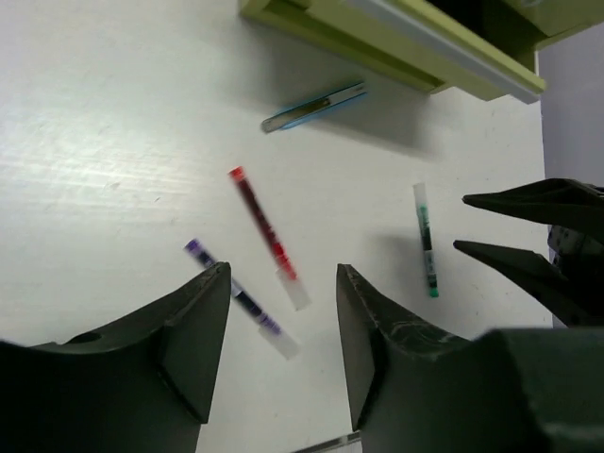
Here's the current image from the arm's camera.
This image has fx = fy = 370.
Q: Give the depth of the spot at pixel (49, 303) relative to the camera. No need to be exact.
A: About 24 centimeters
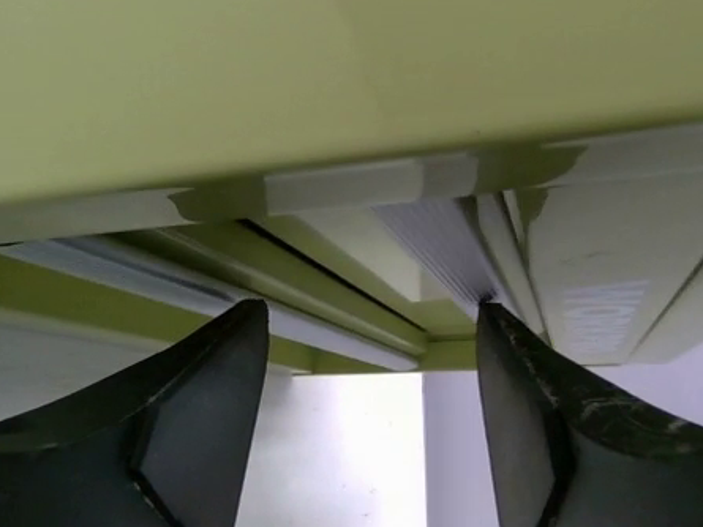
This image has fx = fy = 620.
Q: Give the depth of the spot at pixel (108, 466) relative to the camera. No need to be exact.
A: About 7 centimeters
